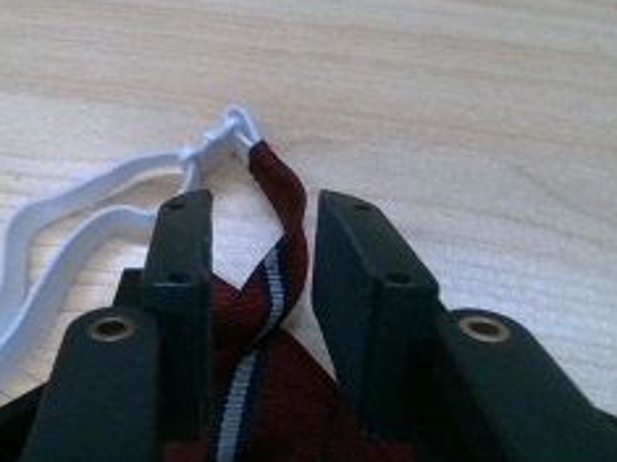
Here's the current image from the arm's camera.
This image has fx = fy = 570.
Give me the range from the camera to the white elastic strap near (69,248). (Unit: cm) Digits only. 12.9
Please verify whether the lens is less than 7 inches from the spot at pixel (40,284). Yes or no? yes
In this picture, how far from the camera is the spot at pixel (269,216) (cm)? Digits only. 13.6
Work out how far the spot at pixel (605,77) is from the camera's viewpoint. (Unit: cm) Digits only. 15.8
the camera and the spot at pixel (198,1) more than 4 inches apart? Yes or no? yes
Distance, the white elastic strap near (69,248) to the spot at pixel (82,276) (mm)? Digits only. 8
